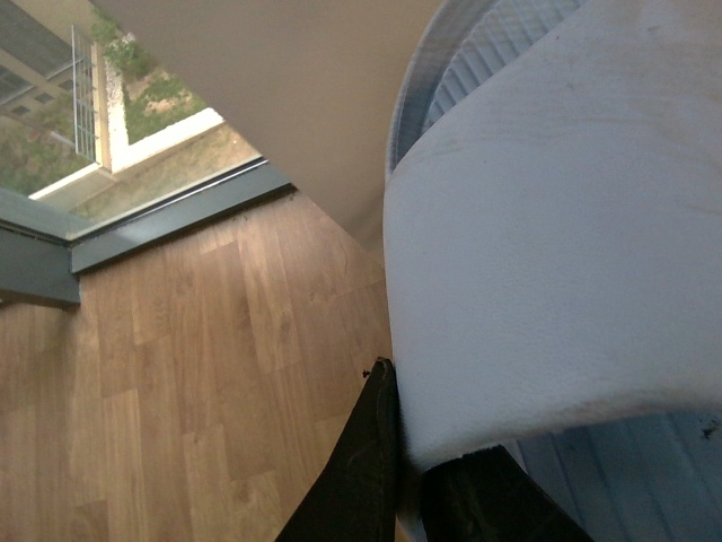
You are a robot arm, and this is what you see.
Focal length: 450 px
<question>Say whether the spot at x=112, y=468 sits closer to the lens than the spot at x=617, y=349 does. Reply YES or NO.</question>
<answer>NO.</answer>
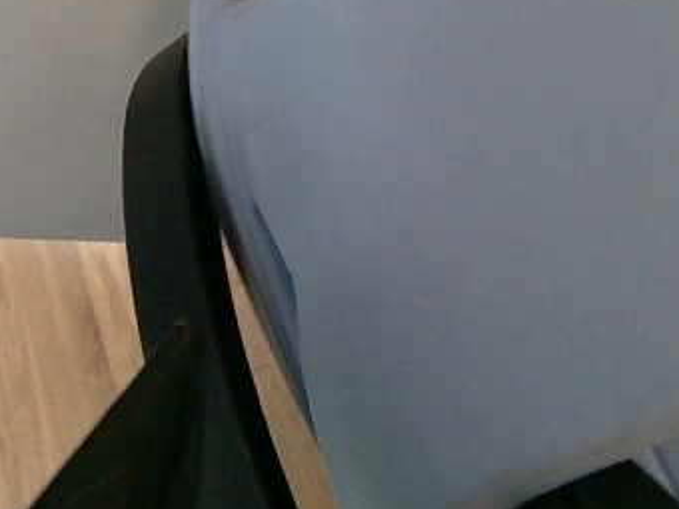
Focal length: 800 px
<question>Say whether the spot at x=118, y=452 sits closer to the lens than the spot at x=64, y=102 does. Reply YES or NO.</question>
<answer>YES.</answer>
